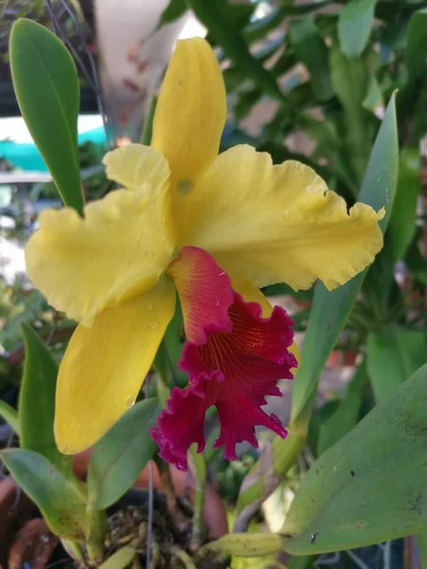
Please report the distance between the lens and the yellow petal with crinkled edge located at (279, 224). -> Around 241 mm.
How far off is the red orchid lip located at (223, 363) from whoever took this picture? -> Around 247 mm.
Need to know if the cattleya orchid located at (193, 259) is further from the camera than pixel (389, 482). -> Yep.
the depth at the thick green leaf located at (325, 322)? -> Around 263 mm.
